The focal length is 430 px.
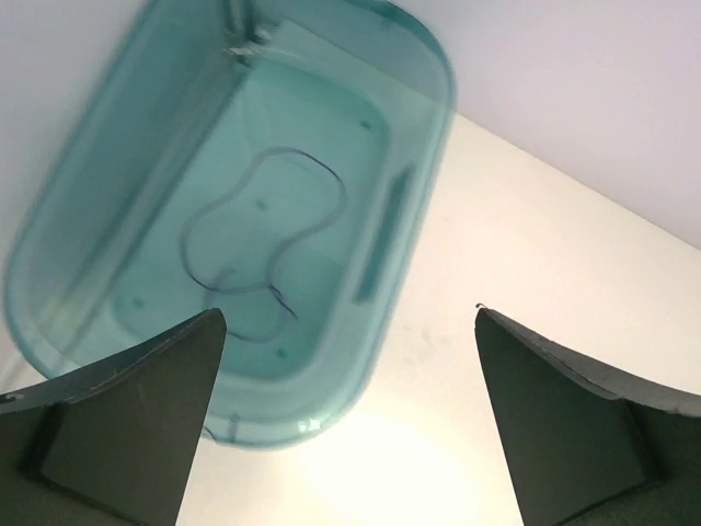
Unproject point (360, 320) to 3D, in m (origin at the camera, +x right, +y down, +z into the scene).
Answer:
(0.016, 0.035, 0.325)

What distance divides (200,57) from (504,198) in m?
0.332

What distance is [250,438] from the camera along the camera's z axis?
28.6cm

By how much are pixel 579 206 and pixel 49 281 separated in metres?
0.503

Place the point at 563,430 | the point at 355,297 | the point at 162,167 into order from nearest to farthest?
the point at 563,430 → the point at 355,297 → the point at 162,167

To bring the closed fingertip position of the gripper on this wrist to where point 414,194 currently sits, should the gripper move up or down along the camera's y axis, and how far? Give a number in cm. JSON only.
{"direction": "up", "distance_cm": 8.1}

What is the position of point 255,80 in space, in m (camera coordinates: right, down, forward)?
(-0.084, -0.196, 0.428)

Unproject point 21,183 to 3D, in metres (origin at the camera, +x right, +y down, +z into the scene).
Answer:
(-0.218, -0.064, 0.295)

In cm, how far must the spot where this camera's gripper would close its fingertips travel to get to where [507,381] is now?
5.9

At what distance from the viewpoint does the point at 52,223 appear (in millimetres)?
301

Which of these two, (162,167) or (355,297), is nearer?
(355,297)

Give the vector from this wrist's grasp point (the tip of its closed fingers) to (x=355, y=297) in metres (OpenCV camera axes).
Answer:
(0.015, 0.002, 0.213)

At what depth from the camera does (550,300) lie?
0.433 m

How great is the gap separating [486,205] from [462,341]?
0.476ft

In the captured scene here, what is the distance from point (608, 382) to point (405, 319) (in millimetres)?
325

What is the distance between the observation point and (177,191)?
0.395 meters

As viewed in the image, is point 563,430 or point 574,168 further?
point 574,168

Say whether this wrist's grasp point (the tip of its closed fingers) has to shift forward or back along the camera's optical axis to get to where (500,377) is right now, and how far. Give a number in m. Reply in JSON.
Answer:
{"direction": "back", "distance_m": 0.024}

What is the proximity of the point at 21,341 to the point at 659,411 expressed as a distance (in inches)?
13.03

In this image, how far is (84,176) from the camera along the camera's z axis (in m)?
0.319

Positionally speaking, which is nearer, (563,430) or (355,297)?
(563,430)

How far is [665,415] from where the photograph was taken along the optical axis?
5.9cm

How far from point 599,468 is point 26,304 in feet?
1.089

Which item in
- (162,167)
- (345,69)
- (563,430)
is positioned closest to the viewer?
(563,430)

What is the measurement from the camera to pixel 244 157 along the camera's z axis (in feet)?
1.346

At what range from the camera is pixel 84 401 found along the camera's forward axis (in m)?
0.075

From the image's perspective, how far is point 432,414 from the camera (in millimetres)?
391
